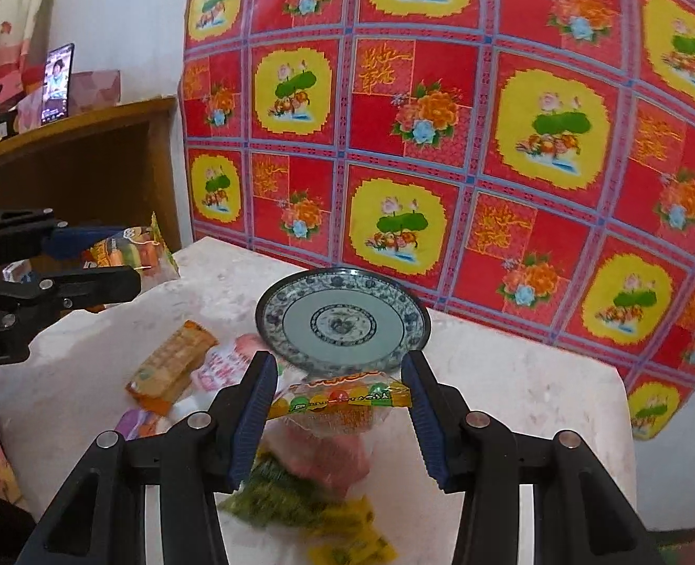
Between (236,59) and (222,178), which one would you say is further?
(222,178)

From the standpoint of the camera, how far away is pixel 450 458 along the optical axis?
0.222ft

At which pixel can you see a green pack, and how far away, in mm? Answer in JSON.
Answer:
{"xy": [283, 495], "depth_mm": 143}

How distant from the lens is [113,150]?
48.3 centimetres

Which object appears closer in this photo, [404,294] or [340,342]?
[340,342]

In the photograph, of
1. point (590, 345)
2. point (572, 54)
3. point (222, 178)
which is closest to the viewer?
point (572, 54)

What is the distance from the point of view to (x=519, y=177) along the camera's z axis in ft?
0.888

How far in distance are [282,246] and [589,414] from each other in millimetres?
433

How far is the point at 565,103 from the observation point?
8.40 inches

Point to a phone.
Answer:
[58, 80]

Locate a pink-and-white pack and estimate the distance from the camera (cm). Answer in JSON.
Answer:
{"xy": [222, 369], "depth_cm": 23.0}

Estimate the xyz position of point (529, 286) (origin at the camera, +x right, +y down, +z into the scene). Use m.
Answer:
(0.200, 0.005, 0.315)

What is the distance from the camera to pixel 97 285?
11.3 centimetres

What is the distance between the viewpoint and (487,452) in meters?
0.063

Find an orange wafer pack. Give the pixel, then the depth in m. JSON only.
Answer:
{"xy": [172, 366], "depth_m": 0.232}

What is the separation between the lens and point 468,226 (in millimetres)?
320

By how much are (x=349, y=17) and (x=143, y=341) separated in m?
0.402

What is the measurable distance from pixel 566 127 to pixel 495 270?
0.563 feet

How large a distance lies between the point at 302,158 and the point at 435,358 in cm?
27.4

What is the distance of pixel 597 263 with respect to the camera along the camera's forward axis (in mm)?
263

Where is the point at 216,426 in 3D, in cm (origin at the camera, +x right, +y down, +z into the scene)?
(-3.4, 3.8, 7.4)

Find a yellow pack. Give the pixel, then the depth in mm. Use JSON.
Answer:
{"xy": [351, 547], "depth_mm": 136}

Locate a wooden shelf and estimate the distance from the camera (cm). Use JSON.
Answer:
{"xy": [78, 159], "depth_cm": 53.8}
